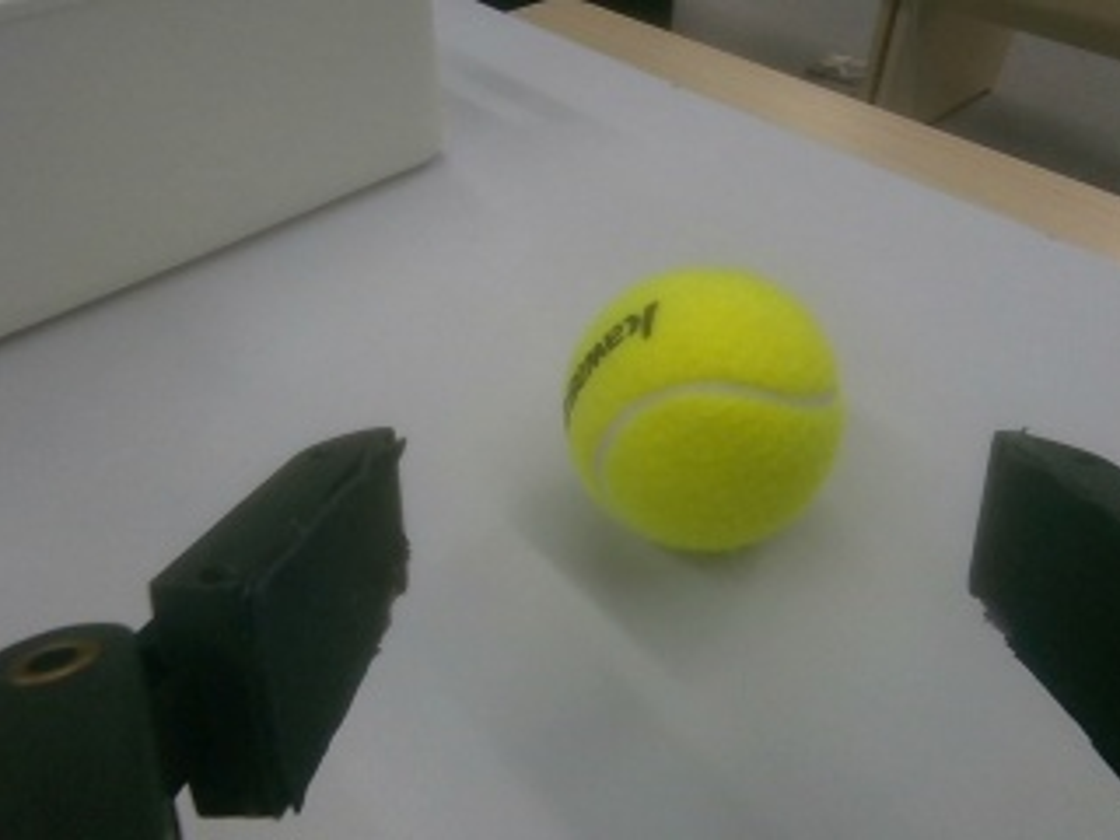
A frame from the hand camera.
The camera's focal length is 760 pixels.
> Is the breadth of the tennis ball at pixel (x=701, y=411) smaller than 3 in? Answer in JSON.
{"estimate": true}
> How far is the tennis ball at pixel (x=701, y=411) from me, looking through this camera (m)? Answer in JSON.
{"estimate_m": 0.154}
